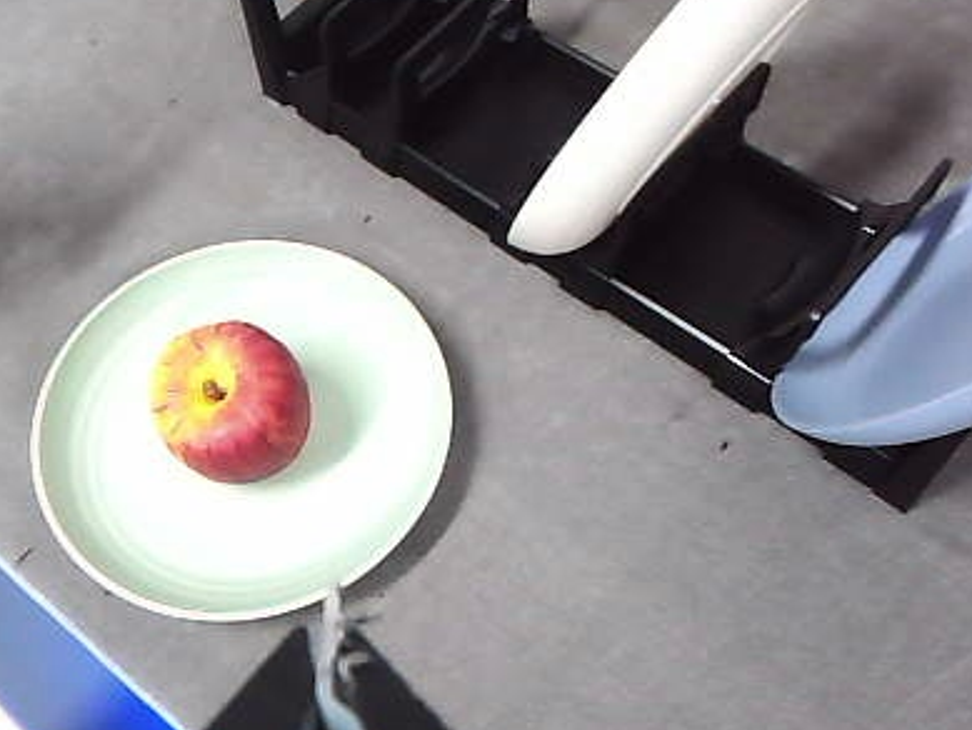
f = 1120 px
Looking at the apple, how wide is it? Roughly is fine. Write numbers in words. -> seven centimetres
